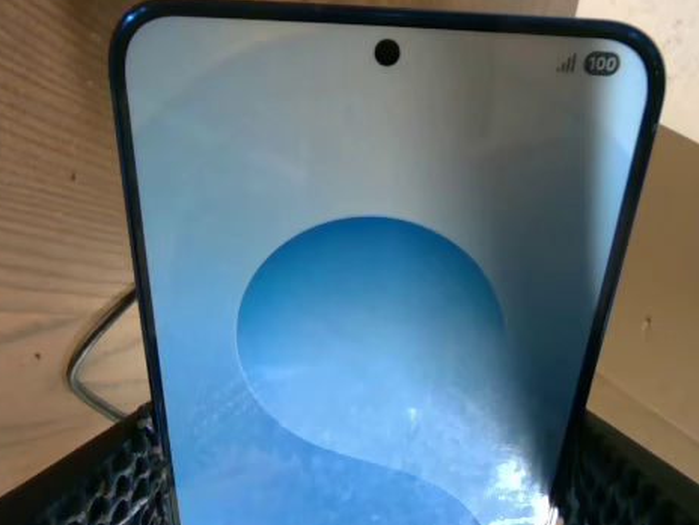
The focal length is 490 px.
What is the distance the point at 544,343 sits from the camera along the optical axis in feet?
0.258

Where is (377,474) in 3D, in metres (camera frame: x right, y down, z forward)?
(0.005, 0.039, 0.090)

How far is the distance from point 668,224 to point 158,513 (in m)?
0.912

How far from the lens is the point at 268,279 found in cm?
7.8

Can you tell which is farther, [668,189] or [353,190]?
[668,189]

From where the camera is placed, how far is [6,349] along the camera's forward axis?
231mm

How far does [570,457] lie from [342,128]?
0.068 metres

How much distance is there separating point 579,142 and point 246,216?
5.0cm

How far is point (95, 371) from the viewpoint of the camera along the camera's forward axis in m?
0.298

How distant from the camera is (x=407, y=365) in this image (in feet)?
0.269

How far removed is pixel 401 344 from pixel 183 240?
3.8 centimetres

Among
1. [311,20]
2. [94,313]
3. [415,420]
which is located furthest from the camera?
[94,313]

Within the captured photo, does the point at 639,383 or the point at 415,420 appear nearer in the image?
the point at 415,420

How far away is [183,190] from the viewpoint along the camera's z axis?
73 millimetres

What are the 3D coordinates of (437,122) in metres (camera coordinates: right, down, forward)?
(0.012, -0.020, 0.069)

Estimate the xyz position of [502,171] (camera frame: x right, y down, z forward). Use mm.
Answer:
(22, -13, 70)

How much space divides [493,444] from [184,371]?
0.181ft

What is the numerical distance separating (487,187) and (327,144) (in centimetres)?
2.4

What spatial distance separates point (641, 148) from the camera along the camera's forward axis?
6.8 cm

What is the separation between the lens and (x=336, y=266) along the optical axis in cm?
7.7

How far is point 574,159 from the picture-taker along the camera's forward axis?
2.71 inches

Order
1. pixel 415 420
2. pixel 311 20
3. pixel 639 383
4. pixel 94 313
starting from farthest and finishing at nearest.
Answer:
pixel 639 383 → pixel 94 313 → pixel 415 420 → pixel 311 20
